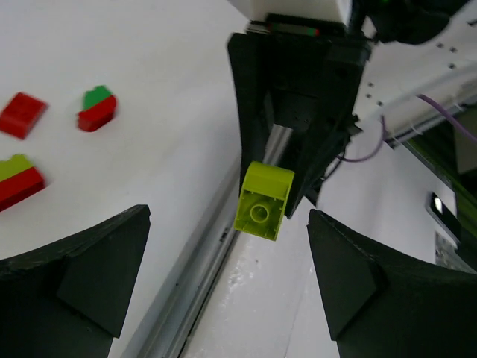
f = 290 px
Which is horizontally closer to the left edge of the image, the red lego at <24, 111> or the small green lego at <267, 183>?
the red lego
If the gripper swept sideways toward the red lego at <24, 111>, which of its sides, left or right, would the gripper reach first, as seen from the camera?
right
